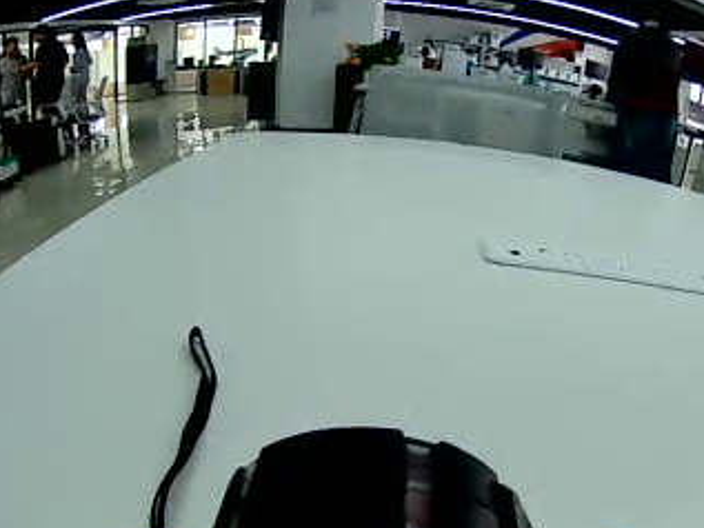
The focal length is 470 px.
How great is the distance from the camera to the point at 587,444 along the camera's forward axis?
7.88 inches

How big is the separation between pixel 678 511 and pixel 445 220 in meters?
0.371

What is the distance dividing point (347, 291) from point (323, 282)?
0.021 metres

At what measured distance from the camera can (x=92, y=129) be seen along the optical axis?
4713 mm

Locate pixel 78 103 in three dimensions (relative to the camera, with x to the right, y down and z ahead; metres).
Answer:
(-3.190, -1.952, 4.569)

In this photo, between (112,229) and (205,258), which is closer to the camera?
(205,258)

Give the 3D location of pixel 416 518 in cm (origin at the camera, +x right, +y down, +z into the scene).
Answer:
(1.2, 4.8, 7.9)

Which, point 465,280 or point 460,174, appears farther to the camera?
point 460,174

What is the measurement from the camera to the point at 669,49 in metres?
2.153

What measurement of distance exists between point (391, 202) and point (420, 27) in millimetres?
5929

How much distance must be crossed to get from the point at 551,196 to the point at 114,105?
6.131 meters

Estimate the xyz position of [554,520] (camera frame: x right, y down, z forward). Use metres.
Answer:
(0.083, 0.106, 0.161)

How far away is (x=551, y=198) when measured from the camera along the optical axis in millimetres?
609

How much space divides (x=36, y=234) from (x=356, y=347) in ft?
9.433

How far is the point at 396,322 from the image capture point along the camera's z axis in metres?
0.301

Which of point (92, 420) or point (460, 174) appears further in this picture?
point (460, 174)

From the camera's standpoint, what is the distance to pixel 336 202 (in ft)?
1.720

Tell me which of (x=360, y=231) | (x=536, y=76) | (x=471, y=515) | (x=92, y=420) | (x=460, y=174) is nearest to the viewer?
(x=471, y=515)

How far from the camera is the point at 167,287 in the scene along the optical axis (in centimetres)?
33.6

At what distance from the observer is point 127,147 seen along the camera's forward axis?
4.297 metres

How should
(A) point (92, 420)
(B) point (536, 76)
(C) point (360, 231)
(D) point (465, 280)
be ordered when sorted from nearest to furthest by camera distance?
(A) point (92, 420)
(D) point (465, 280)
(C) point (360, 231)
(B) point (536, 76)

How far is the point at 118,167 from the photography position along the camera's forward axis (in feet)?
12.239

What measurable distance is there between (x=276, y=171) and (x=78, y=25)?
21.027 feet
